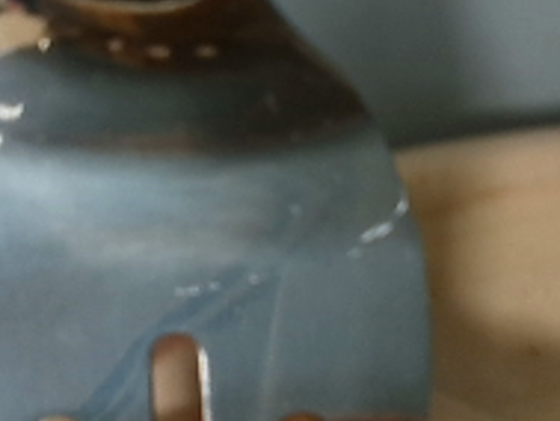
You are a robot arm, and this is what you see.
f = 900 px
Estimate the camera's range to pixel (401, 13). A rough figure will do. 12 cm
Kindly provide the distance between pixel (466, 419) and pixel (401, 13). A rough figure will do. 5 cm
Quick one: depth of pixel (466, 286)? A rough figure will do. 11 cm
